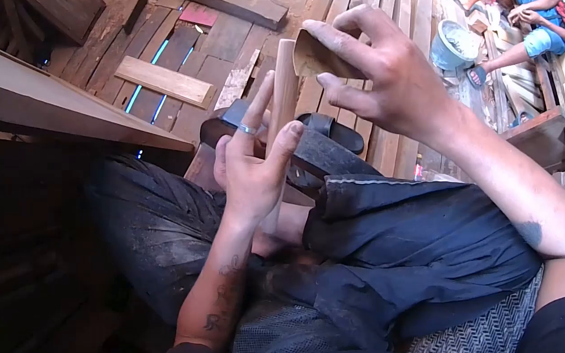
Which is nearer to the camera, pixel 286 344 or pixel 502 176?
pixel 502 176

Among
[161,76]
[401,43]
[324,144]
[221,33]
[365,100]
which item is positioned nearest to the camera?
[401,43]

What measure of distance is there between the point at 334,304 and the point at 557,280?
11.23 inches

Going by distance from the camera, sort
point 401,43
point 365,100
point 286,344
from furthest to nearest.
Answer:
point 286,344, point 365,100, point 401,43

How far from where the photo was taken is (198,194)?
0.511 meters

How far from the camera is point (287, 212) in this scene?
47.1cm

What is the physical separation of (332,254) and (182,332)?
10.30 inches

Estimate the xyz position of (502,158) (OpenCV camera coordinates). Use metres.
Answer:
(0.200, -0.011, 0.193)

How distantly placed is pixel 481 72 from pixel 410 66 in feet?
4.730

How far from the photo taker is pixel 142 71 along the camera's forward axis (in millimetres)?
973

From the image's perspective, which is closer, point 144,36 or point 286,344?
point 286,344

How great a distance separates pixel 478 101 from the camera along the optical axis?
116.3 cm

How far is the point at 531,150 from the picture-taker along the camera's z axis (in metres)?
1.033

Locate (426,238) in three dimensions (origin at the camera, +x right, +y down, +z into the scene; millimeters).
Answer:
(178, 82, 309)

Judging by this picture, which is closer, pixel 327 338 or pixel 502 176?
pixel 502 176

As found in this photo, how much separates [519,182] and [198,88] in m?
1.055

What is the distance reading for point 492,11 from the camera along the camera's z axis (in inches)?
55.21

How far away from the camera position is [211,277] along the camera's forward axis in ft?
1.063

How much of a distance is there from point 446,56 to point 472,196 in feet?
4.208

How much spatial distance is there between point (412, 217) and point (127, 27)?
1334 millimetres

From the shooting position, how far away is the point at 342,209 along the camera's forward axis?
1.232ft

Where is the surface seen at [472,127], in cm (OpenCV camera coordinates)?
(17.4, -4.3, 20.6)

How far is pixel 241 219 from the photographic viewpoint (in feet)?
0.991
